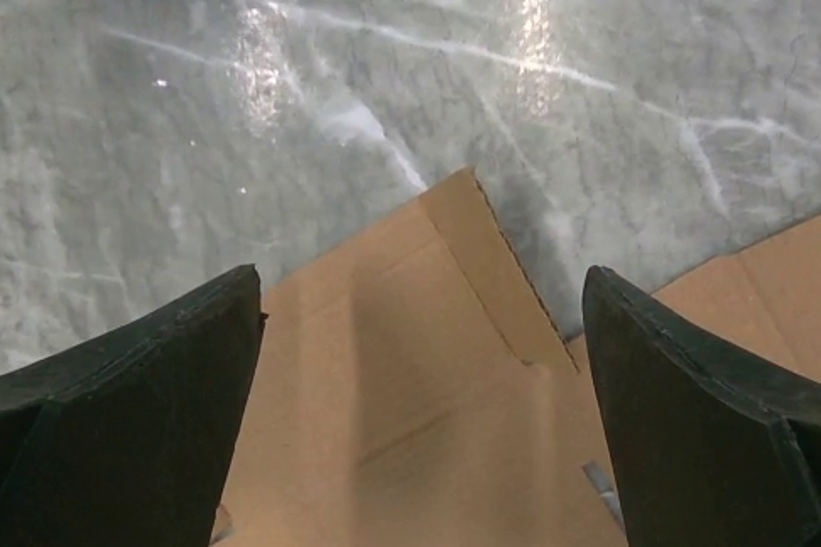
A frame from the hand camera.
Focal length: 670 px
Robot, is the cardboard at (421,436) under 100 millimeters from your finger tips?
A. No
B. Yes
B. Yes
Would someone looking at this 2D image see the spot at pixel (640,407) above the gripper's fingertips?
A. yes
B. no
B. no
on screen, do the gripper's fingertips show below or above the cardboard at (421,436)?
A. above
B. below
A. above
